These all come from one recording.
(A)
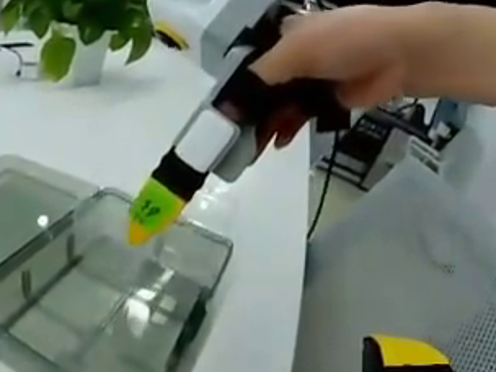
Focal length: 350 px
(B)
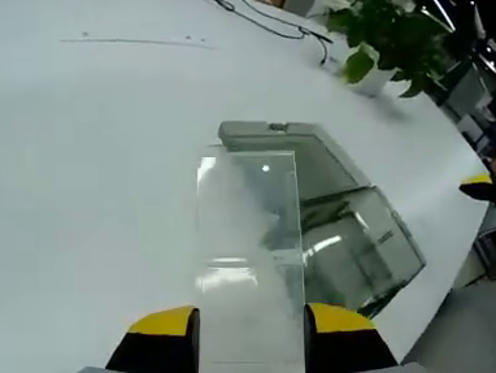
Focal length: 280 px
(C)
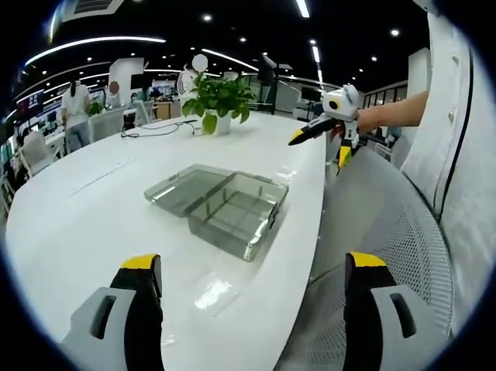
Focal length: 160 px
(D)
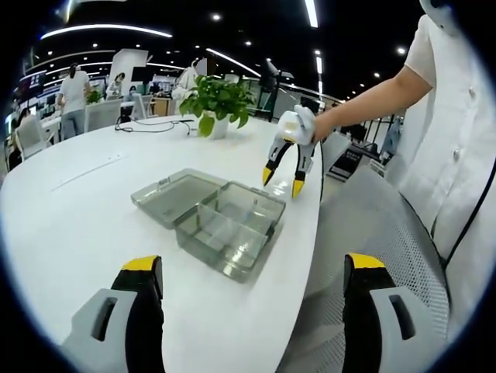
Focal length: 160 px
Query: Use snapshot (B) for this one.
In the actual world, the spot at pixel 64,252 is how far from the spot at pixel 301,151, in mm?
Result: 280
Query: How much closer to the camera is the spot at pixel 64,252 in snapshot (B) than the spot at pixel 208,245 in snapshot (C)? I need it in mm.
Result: 62
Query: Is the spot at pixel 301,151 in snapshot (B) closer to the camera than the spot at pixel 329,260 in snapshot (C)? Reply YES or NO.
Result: NO
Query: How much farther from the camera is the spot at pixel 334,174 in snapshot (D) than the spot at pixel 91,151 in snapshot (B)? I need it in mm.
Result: 2614
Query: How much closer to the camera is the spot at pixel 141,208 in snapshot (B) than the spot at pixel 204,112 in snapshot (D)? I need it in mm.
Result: 420
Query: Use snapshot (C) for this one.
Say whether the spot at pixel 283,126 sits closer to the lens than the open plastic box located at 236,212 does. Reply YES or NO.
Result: NO
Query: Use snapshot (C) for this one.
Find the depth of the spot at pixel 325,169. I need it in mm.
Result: 558
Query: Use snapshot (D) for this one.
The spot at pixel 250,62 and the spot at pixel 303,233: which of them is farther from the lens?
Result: spot at pixel 250,62
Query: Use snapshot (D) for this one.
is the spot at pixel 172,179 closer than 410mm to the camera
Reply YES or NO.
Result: YES
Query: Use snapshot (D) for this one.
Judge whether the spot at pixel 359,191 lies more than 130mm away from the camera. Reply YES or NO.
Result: YES
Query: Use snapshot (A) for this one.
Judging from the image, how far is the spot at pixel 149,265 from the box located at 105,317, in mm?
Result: 69
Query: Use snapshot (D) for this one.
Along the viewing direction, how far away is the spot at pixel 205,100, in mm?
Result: 619
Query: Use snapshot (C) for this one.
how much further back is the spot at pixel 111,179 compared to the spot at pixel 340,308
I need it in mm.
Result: 216
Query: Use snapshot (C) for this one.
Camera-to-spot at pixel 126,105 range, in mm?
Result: 2555
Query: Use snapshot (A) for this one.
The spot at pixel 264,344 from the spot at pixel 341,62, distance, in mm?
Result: 205
